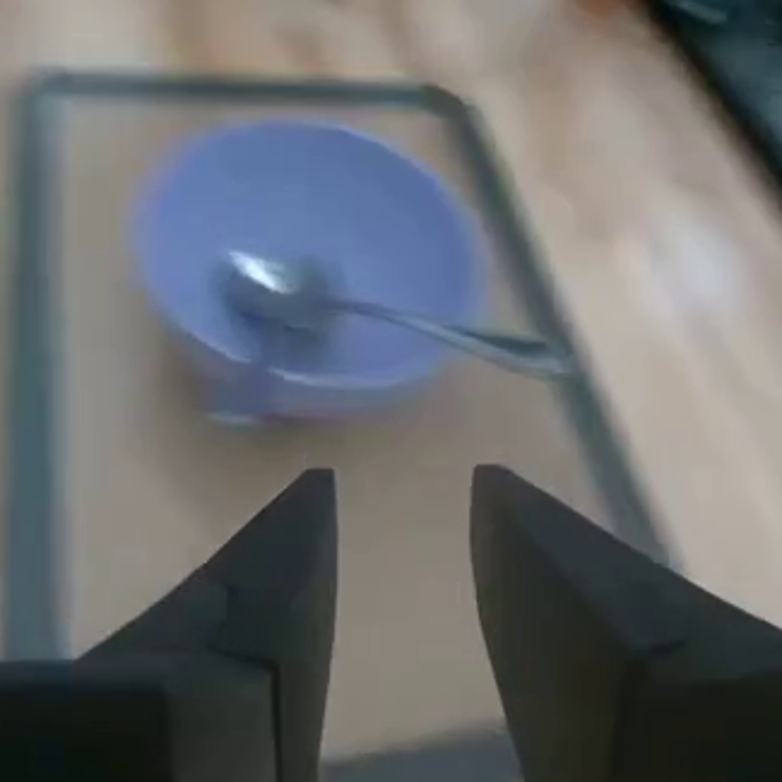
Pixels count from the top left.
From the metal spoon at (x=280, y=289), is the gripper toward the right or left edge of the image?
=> right
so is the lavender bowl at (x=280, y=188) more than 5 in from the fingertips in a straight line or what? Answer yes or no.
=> yes
